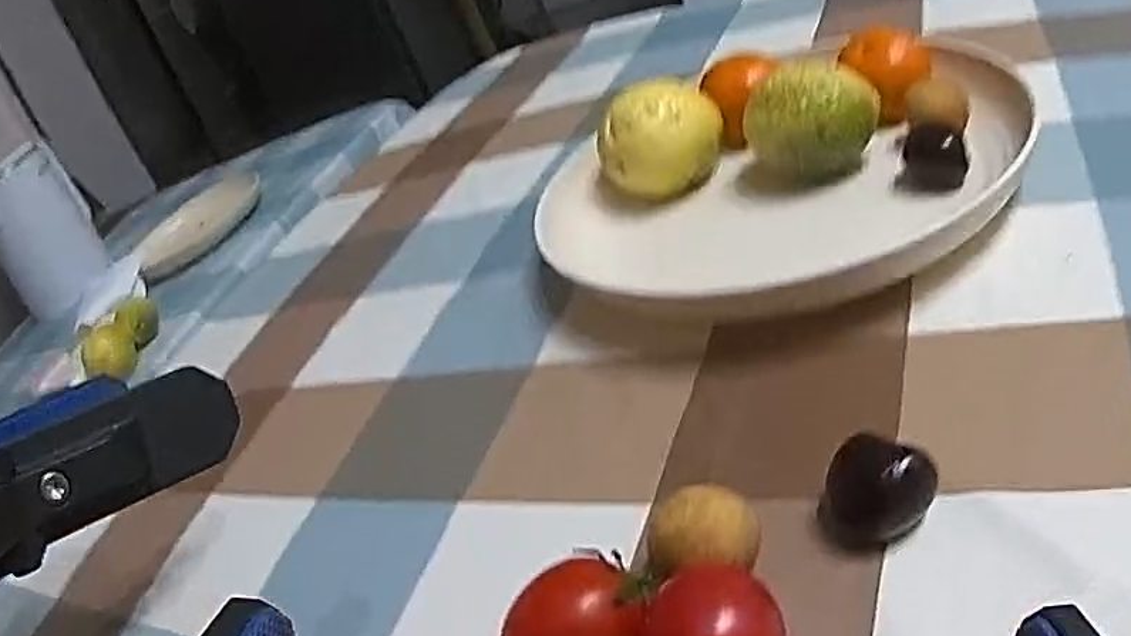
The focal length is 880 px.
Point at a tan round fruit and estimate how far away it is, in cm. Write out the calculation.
Pixel: (700, 522)
Opposite edges: (645, 534), (758, 523)
Size in the image = sqrt((758 - 645)**2 + (534 - 523)**2) = 114 px
Actual size ~ 2.6 cm
Distance from the camera = focal length * actual size / size in the image = 880 * 2.6 / 114 = 20.1 cm
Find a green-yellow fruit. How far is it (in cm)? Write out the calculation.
Pixel: (653, 144)
Opposite edges: (596, 140), (720, 140)
Size in the image = 720 - 596 = 124 px
Actual size ~ 5.0 cm
Distance from the camera = focal length * actual size / size in the image = 880 * 5.0 / 124 = 35.5 cm
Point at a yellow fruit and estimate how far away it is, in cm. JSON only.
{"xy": [108, 349], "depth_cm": 67.8}
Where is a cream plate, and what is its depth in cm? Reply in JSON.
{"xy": [749, 246], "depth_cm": 31.5}
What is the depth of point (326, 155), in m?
0.989
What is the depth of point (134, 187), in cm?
279.5
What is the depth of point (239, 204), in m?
0.915
